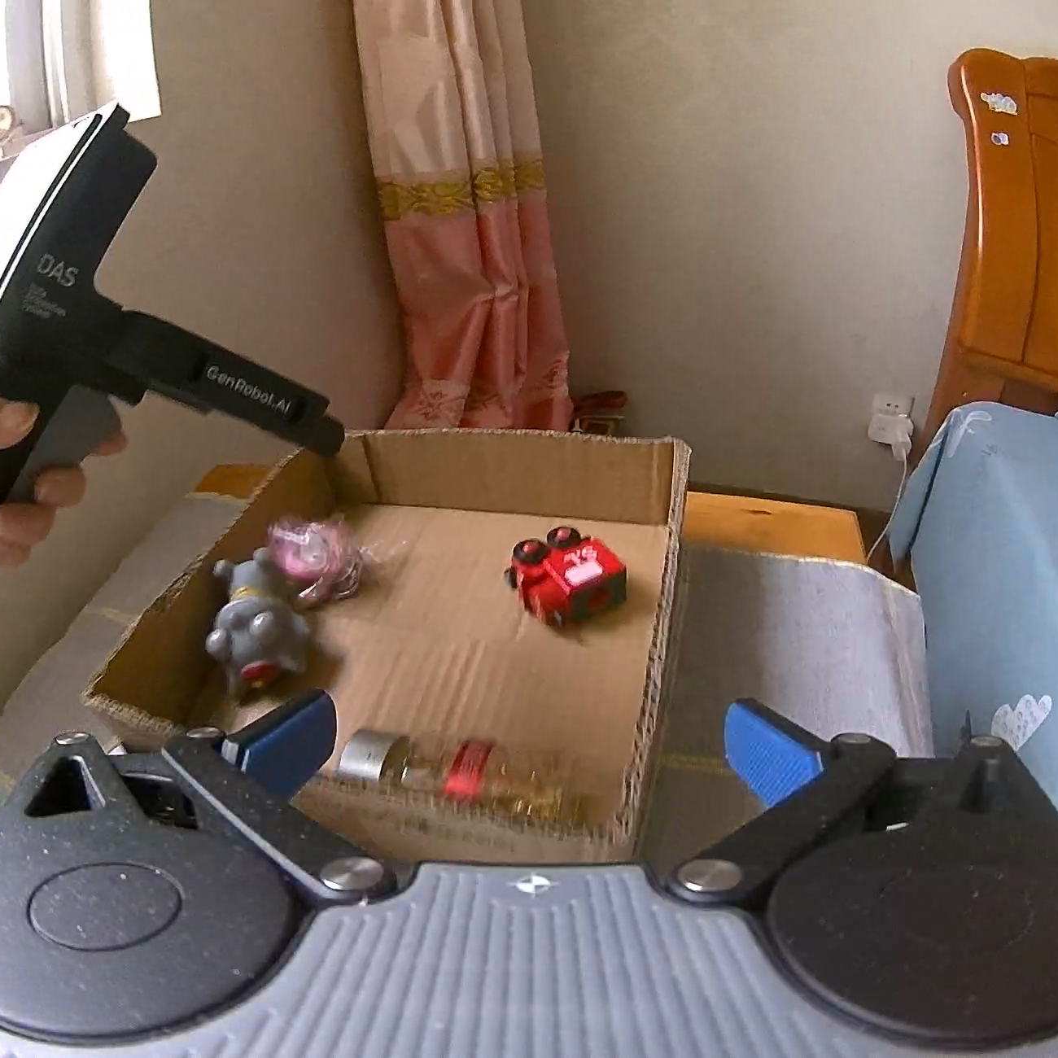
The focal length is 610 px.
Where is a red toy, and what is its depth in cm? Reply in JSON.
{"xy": [564, 578], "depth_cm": 31.4}
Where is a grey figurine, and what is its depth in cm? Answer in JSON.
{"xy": [257, 640], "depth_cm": 28.4}
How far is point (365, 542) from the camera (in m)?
0.399
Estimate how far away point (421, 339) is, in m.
0.889
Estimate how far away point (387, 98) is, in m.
0.603
